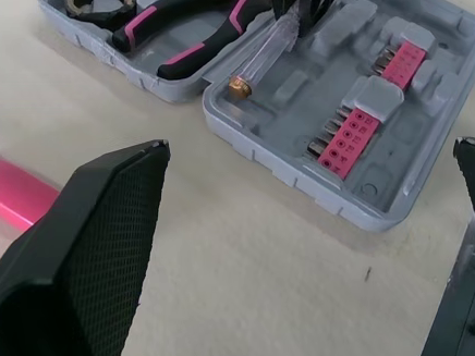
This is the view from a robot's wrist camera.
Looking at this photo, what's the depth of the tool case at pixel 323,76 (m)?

0.26 metres

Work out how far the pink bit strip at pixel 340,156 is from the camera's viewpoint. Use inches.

9 inches

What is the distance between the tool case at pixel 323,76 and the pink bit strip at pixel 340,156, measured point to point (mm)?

63 millimetres

